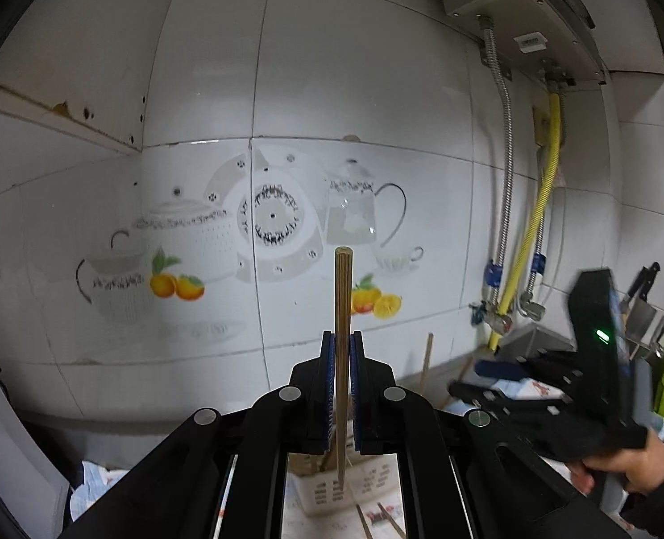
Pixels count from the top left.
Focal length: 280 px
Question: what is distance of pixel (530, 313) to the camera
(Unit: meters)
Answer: Maybe 0.457m.

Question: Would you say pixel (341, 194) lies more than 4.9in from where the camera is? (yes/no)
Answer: yes

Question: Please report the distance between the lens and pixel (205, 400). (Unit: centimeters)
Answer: 31.9cm or so.

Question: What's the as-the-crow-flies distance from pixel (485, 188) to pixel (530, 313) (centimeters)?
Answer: My estimate is 28.3cm.

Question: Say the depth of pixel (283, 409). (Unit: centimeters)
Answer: Pixel (283, 409) sits about 7.1cm away.

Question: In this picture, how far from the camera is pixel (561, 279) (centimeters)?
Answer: The depth is 49.1cm.

